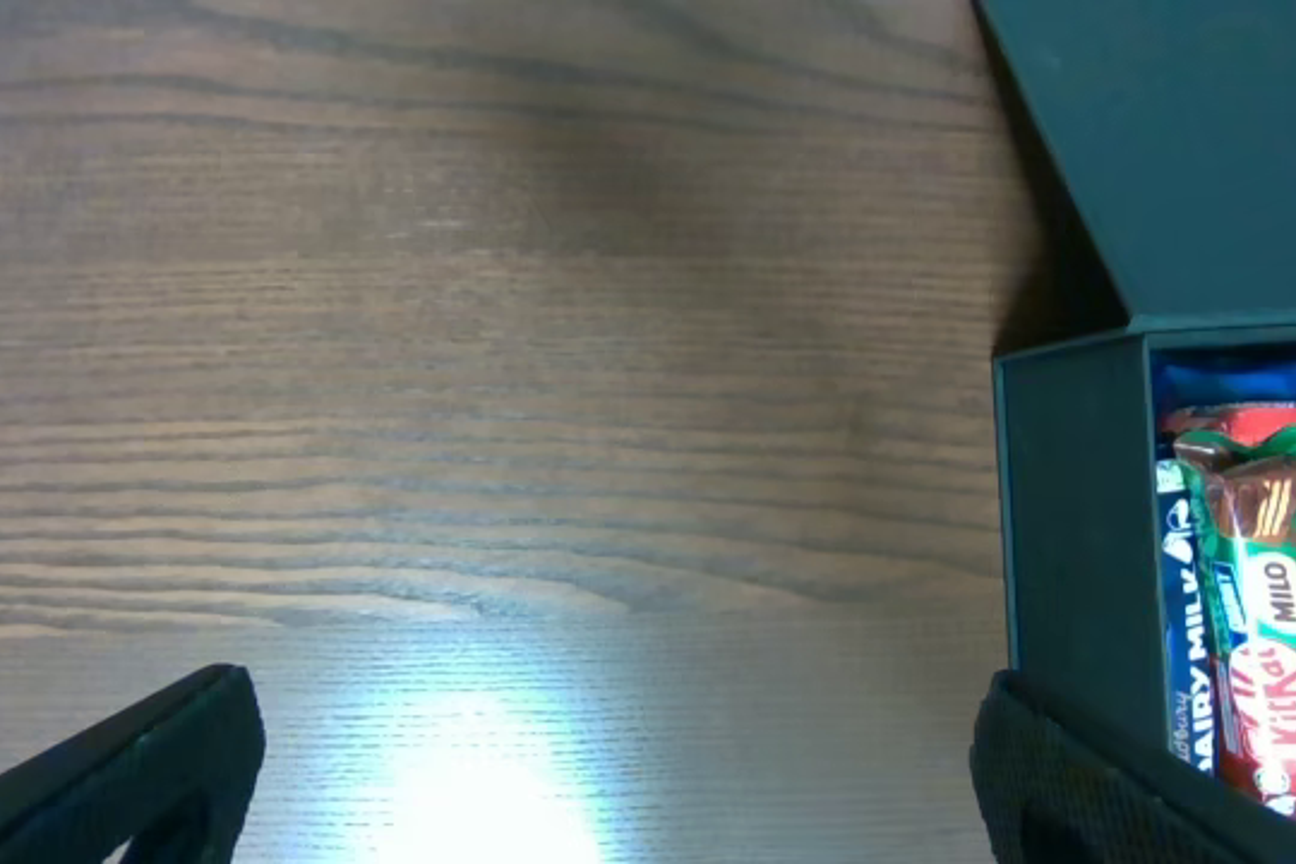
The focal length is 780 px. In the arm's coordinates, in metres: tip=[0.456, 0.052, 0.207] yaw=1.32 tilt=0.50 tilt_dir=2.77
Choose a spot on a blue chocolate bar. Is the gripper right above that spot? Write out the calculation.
Blue chocolate bar: at (1189, 639)
Spot straight below the gripper: (569, 542)
Gap right in the picture ≈ 0.206 m
Gap up in the picture ≈ -0.025 m
Picture right, in the arm's axes = (cos(yaw), sin(yaw)) = (cos(1.32), sin(1.32)) = (0.248, 0.969)
Picture up, in the arm's axes = (-sin(yaw), cos(yaw)) = (-0.969, 0.248)
Move = gap right × picture right + gap up × picture up = 0.206 × (0.248, 0.969) + (-0.025) × (-0.969, 0.248) = (0.075, 0.193) m
New position = tip + move = (0.456, 0.052) + (0.075, 0.193) = (0.531, 0.245) m
Length of the move = √(0.075² + 0.193²) = 0.207 m
Lined up (within 0.02 m)? 0.207 ≥ 0.02, so no
